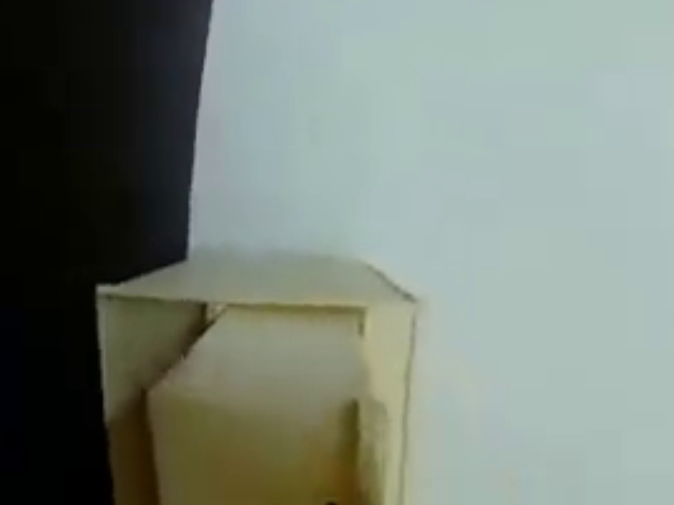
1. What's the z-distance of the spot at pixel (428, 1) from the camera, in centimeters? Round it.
The depth is 38 cm.
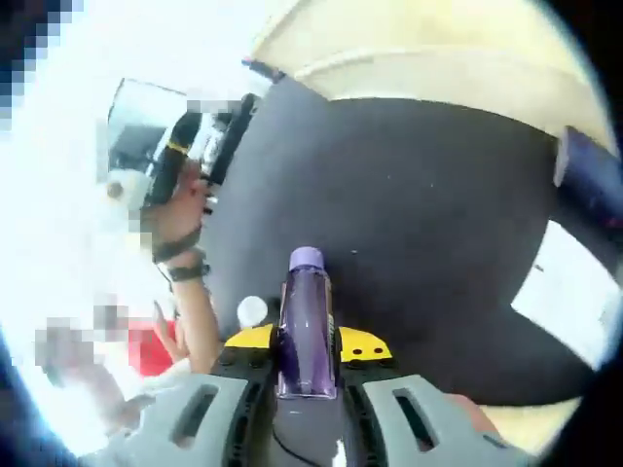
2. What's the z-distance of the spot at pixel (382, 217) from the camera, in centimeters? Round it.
The depth is 13 cm.
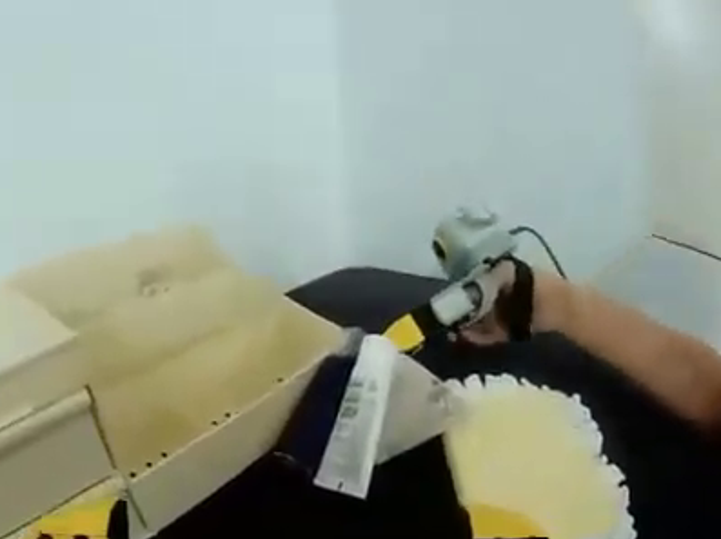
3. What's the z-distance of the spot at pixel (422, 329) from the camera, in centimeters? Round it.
The depth is 33 cm.
